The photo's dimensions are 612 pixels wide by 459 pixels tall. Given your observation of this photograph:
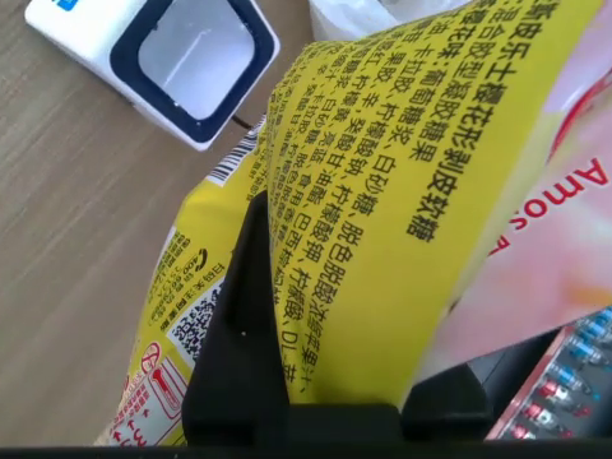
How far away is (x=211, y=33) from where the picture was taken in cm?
25.9

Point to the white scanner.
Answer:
(185, 58)

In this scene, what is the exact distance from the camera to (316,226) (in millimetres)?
72

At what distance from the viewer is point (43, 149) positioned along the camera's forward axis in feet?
0.847

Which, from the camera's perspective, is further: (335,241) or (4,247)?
(4,247)

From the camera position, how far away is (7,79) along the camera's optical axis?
21.9 cm

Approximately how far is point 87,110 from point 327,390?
272 millimetres

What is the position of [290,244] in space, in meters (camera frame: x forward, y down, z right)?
(0.075, 0.003, -0.003)

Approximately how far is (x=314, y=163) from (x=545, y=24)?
0.128ft

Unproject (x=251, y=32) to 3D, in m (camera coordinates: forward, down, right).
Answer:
(0.280, -0.135, -0.037)

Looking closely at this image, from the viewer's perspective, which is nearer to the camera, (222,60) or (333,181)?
(333,181)

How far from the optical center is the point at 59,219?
11.67 inches

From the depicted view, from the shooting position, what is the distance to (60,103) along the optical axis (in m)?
0.251

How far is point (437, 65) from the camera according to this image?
0.067 metres

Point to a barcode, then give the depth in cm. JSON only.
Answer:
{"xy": [231, 166], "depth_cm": 13.6}

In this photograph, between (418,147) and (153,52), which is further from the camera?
(153,52)

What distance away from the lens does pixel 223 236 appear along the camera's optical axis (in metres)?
0.120

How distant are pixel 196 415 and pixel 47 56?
25.1cm

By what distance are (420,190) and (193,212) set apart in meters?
0.088
